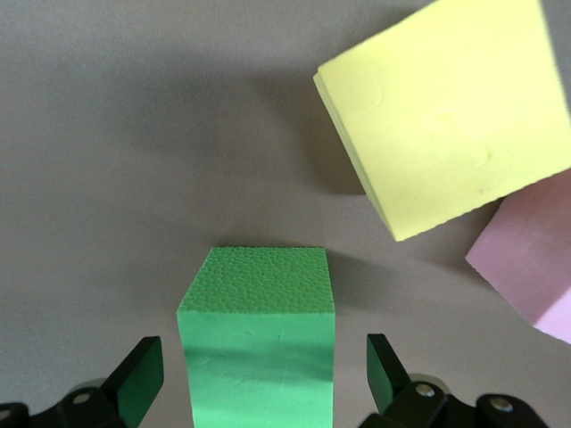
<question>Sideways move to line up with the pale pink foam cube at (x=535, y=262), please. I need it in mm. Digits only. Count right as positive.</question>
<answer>+108</answer>
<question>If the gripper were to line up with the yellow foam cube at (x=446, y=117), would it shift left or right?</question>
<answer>right</answer>
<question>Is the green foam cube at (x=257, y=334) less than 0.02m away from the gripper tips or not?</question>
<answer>No</answer>
